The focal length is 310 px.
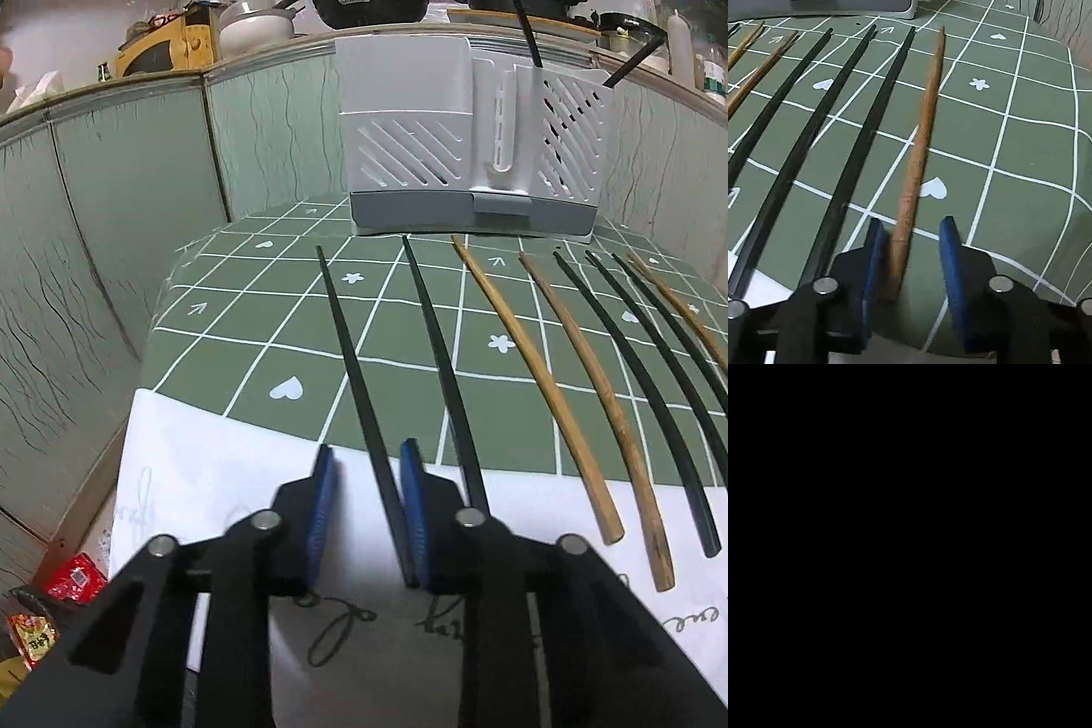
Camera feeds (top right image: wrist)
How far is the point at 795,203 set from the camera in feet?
0.466

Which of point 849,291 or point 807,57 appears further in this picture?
point 807,57

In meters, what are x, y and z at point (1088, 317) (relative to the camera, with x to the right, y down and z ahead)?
(0.047, 0.037, 0.065)

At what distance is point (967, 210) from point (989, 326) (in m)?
0.077

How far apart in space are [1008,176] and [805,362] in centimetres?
13.2

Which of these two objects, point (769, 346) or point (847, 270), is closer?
point (769, 346)

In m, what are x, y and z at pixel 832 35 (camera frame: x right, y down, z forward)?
(-0.072, -0.133, 0.248)

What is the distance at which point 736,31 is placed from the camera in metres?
0.264

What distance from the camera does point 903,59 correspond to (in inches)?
8.73

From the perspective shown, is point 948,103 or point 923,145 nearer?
point 923,145

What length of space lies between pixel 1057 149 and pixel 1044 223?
53 millimetres

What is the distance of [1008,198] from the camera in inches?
5.80

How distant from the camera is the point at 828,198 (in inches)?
5.72

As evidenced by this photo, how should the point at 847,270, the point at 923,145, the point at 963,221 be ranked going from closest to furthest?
1. the point at 847,270
2. the point at 963,221
3. the point at 923,145

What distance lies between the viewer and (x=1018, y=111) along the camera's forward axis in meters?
0.190

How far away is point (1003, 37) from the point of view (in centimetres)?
26.2

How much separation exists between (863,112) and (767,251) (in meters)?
0.101

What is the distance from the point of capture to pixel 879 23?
0.870 ft

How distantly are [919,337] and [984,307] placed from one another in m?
0.045

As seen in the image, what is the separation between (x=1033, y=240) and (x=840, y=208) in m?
0.093

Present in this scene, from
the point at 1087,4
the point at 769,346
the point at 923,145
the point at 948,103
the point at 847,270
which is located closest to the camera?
the point at 769,346

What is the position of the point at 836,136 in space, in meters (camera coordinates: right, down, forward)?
(-0.043, -0.026, 0.170)

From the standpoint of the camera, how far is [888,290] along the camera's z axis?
0.118 meters
